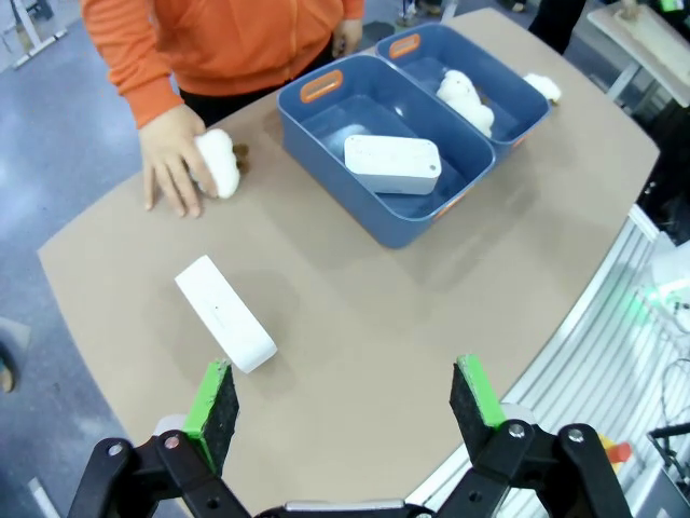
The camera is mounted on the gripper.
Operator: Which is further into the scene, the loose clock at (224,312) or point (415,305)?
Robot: point (415,305)
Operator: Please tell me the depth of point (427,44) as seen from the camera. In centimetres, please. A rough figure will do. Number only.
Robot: 66
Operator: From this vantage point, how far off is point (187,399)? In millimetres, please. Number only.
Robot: 430
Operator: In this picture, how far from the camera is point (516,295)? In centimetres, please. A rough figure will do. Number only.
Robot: 53
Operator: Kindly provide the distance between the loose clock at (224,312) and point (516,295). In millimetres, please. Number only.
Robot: 397
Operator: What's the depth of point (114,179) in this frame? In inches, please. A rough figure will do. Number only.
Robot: 63
